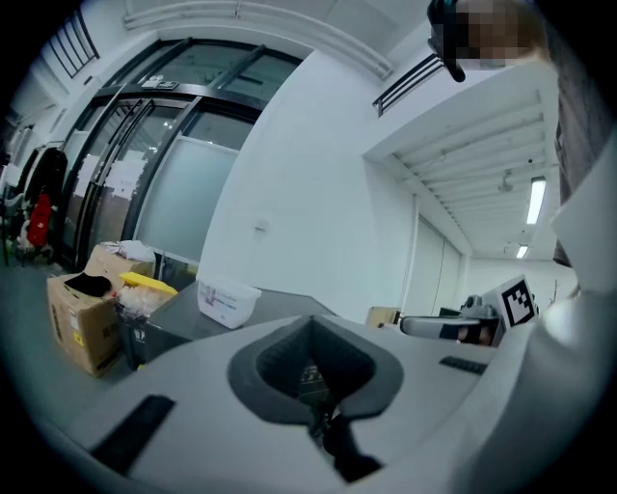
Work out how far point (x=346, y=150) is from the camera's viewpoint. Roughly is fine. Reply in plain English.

The estimated depth of point (x=346, y=150) from the camera is 140 centimeters.

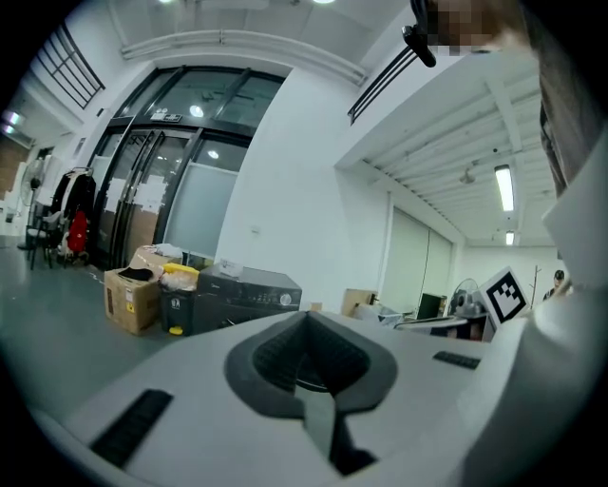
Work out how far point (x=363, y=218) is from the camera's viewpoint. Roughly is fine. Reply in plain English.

The estimated depth of point (x=363, y=218) from the camera is 204 centimeters.

